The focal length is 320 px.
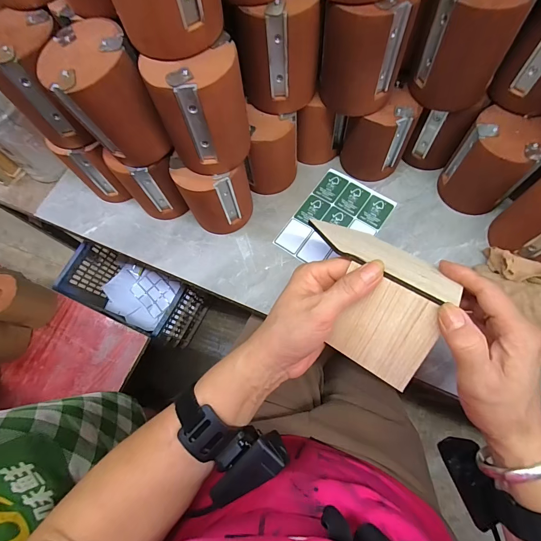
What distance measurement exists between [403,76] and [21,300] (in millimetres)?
710

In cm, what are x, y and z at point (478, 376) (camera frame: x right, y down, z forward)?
(14.1, 7.2, 21.8)

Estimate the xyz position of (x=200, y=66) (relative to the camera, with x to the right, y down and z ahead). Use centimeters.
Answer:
(-5.5, -15.9, 25.0)

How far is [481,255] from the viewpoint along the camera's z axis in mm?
384

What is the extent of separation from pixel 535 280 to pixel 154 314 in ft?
3.101

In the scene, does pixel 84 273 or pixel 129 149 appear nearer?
pixel 129 149

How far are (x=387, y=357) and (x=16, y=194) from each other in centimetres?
55.8

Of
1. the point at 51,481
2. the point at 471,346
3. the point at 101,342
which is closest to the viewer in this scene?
the point at 471,346

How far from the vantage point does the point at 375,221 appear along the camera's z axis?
16.22 inches

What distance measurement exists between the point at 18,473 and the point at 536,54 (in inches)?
25.39

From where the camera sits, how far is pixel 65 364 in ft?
2.102

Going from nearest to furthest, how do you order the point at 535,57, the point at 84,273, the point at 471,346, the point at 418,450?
the point at 471,346, the point at 535,57, the point at 418,450, the point at 84,273

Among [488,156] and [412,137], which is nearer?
[488,156]

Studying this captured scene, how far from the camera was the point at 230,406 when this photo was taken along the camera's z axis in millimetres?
269

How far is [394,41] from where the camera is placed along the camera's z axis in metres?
0.285

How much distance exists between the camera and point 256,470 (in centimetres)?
26.2

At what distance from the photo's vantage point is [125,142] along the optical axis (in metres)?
0.310

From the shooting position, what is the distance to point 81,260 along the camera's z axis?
94.6cm

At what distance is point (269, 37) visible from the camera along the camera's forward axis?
11.08 inches

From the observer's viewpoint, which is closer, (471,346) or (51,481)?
(471,346)

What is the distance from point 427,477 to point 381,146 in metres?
0.404

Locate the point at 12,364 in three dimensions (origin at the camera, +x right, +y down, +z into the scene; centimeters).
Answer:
(-51.9, 18.9, 64.8)
